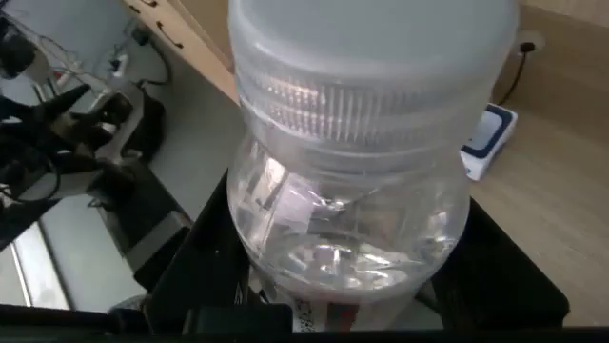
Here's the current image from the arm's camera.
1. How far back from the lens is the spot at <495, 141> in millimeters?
~475 mm
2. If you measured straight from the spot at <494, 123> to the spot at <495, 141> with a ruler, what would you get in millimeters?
~29 mm
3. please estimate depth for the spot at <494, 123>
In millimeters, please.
~480 mm
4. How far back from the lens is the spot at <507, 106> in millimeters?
~524 mm
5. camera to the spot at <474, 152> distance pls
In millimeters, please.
~480 mm
